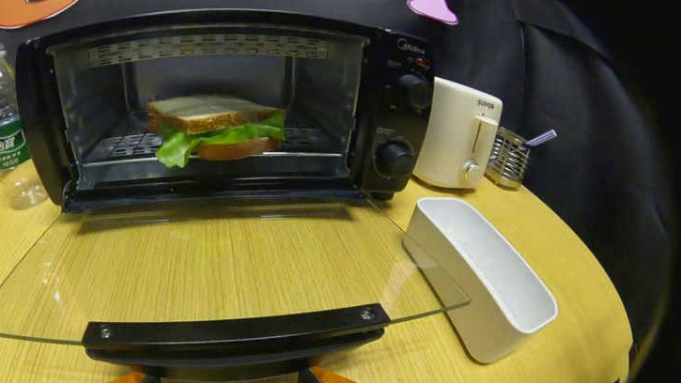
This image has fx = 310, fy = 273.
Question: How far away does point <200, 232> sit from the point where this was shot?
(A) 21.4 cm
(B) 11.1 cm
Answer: (A) 21.4 cm

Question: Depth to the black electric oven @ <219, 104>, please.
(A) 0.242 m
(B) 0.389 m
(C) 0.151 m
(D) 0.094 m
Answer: (A) 0.242 m

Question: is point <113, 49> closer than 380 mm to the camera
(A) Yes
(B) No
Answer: (A) Yes

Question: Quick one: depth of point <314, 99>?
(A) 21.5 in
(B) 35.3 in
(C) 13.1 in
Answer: (C) 13.1 in

